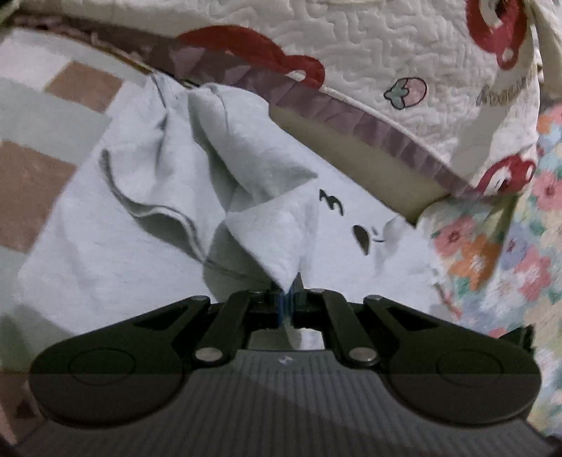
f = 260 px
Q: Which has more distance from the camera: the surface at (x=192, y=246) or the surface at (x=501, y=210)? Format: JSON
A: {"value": "surface at (x=501, y=210)"}
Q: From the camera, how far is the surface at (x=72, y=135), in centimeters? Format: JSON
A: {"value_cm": 13.4}
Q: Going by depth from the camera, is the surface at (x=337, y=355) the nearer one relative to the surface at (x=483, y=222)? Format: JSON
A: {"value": true}
